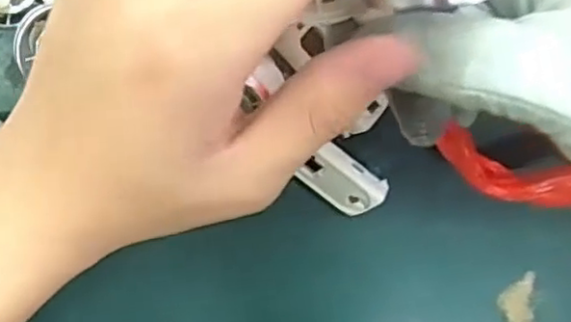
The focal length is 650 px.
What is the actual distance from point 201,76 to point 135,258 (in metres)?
0.156

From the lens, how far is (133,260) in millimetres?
290

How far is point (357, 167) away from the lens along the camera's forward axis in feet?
0.919

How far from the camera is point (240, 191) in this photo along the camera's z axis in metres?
0.183

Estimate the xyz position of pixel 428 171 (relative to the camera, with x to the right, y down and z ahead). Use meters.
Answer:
(0.057, 0.003, 0.298)

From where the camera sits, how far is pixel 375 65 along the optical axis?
0.172 metres

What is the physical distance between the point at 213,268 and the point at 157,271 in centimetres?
2.5

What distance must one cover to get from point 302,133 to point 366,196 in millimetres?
109

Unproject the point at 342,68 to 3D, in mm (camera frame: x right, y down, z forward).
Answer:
(14, -24, 172)

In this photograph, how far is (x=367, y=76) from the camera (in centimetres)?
17.3

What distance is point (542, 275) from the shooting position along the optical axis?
1.039ft

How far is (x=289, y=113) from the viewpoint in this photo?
176mm

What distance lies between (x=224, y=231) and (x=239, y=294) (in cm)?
2.9

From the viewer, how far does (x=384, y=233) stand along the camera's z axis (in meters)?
0.300

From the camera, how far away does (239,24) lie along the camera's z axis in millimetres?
156

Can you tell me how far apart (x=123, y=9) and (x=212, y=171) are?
1.93 inches

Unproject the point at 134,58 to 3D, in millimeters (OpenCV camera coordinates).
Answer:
(-38, -26, 157)
